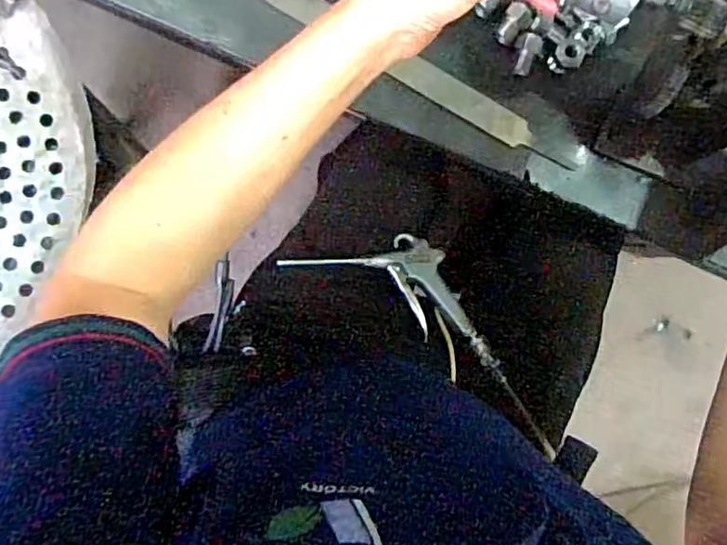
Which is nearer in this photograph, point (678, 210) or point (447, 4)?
point (447, 4)

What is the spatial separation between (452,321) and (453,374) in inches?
2.10

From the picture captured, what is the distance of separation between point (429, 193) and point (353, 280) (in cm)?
12.3

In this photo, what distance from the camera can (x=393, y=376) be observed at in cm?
58.1

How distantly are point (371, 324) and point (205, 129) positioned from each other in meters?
0.32

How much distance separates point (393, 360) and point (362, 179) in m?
0.19

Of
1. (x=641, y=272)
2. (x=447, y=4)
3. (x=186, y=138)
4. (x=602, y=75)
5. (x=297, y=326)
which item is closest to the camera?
(x=447, y=4)

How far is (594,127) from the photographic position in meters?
0.48

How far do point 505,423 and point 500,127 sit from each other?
27.7 centimetres

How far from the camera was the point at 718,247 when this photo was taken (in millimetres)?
490

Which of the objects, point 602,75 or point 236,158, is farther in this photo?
point 602,75

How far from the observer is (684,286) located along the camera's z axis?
1090mm

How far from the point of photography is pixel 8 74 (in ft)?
1.63

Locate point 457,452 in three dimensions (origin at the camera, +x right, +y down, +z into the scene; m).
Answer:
(0.088, 0.167, 0.555)

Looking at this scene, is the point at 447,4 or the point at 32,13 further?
the point at 32,13

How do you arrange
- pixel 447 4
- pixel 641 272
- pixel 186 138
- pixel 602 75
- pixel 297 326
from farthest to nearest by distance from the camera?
pixel 641 272 > pixel 297 326 > pixel 602 75 > pixel 186 138 > pixel 447 4

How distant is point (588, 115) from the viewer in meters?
0.47

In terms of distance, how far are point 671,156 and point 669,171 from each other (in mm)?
12

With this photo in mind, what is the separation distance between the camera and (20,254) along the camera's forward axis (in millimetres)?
503

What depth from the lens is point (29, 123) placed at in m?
0.50

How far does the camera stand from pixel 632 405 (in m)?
1.13

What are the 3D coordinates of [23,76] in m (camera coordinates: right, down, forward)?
(-0.265, -0.154, 0.495)

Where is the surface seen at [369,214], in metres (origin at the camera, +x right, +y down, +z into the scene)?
(0.008, -0.060, 0.628)
